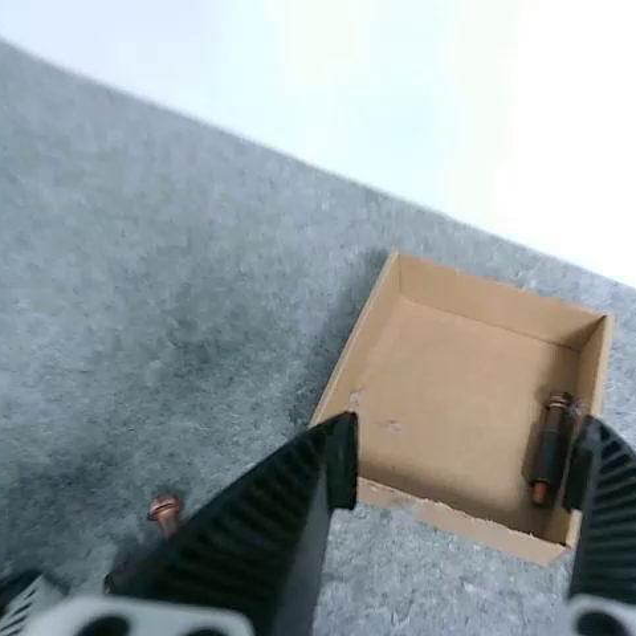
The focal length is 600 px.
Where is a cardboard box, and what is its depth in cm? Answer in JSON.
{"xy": [453, 357], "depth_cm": 40.9}
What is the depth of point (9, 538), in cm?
33.7
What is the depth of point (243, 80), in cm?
46.8
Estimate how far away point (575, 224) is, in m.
0.432
